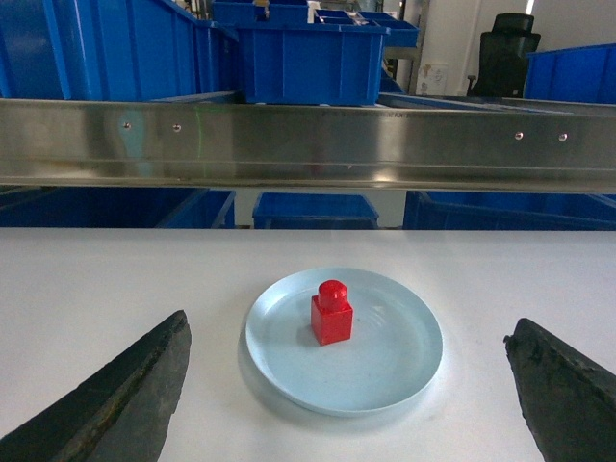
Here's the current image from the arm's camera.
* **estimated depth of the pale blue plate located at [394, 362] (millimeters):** 345
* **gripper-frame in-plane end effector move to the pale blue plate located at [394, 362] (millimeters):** right: 60, then down: 198
